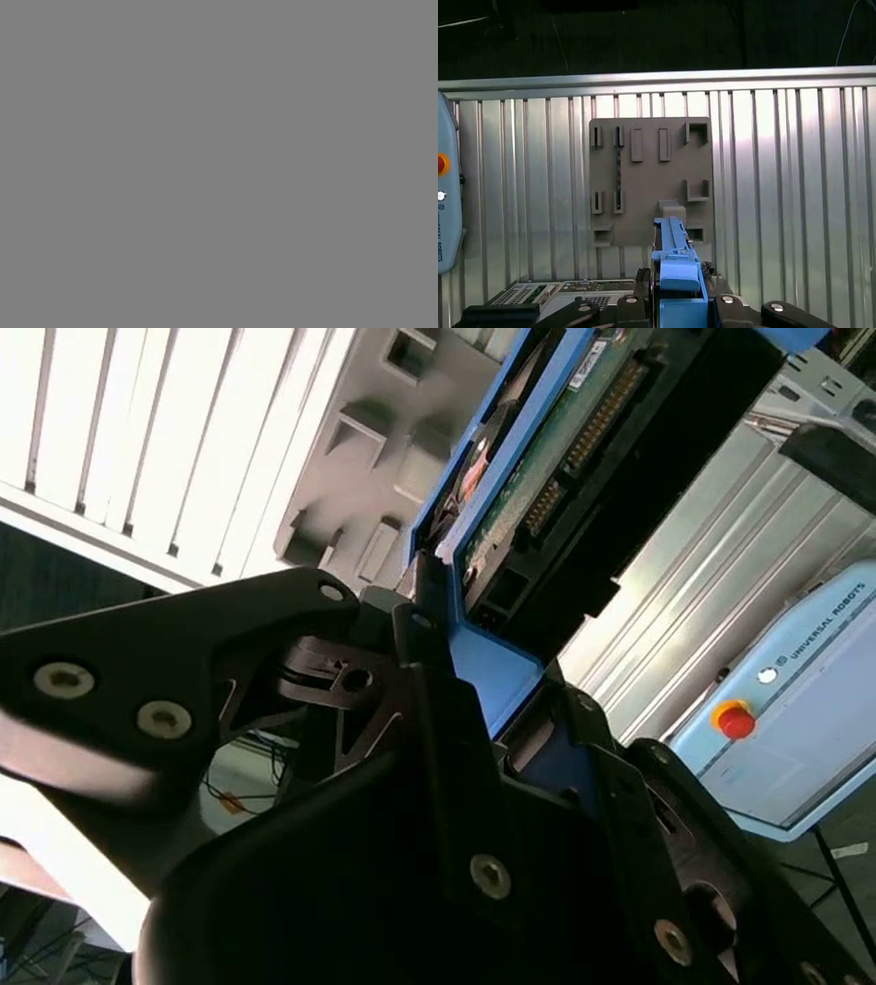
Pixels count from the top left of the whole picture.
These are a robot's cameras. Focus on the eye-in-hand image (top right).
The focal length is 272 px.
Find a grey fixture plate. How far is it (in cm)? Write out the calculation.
Position in the image: (643, 185)
Endpoints: (649, 118), (651, 242)
Apparent size = √((651 - 649)² + (242 - 118)²) = 124 px
True size ≈ 21.2 cm
Distance from the camera = focal length · true size / apparent size = 272 · 21.2 / 124 = 46.5 cm
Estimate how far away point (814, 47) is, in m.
1.307
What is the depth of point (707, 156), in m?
0.462
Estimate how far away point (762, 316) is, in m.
0.106
